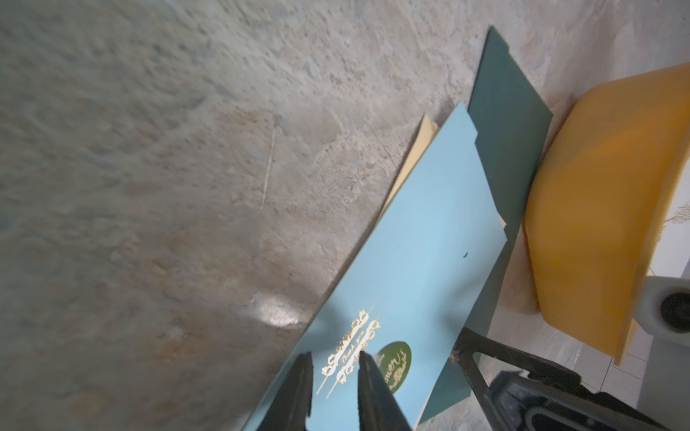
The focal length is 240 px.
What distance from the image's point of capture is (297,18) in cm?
6.9

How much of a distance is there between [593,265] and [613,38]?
0.201m

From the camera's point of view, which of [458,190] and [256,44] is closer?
[256,44]

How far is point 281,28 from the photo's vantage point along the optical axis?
6.7cm

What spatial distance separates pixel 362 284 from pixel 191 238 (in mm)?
66

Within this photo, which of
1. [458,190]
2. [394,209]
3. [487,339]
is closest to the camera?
[394,209]

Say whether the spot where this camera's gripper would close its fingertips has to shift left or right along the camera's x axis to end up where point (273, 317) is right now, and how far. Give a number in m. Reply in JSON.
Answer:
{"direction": "left", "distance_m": 0.022}

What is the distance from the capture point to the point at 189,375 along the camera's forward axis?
7.2 centimetres

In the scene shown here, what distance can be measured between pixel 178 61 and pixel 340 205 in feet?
0.194

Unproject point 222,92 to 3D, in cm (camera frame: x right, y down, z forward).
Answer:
(-3.0, -3.2, 6.3)

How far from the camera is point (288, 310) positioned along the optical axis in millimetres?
87

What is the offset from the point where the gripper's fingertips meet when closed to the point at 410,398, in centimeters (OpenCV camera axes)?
(4.4, 4.7, 4.8)

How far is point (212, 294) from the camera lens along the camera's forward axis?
72 mm

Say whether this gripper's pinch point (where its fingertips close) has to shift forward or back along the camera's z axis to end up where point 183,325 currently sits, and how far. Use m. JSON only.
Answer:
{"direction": "back", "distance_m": 0.026}

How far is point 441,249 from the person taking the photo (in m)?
0.131

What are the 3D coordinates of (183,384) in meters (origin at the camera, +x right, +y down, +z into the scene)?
(-0.046, 0.045, 0.072)

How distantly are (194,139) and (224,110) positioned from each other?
1.0 cm

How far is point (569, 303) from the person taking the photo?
0.210 meters

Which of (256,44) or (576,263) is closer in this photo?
(256,44)

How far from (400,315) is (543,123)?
17.0 cm

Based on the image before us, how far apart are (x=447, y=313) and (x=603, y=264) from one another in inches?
4.41

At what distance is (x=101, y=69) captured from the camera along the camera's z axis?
0.050 meters

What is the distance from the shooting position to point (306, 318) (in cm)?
9.1

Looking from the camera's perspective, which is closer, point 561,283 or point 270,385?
point 270,385

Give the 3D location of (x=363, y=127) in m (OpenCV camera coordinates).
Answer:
(0.010, -0.033, 0.089)

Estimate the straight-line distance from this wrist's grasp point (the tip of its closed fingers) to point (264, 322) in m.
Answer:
0.034

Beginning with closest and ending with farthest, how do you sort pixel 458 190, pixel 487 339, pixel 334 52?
pixel 334 52 < pixel 458 190 < pixel 487 339
